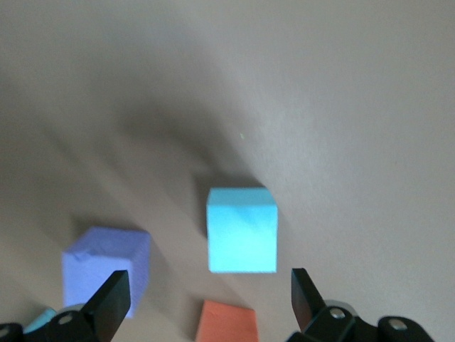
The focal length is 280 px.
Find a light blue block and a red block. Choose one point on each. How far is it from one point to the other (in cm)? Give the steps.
Light blue block: pixel (242, 214), depth ≈ 22.8 cm
Red block: pixel (223, 323), depth ≈ 28.2 cm
Difference across the image ≈ 12.3 cm
Depth difference = 28.2 - 22.8 = 5.4 cm
Straight-line distance = √(difference across the image² + depth difference²) = √(12.3² + 5.4²) = 13.4 cm
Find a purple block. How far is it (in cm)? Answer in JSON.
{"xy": [104, 251], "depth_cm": 25.2}
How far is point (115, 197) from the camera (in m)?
0.288
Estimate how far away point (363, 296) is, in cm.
30.8
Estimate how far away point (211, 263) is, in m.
0.236
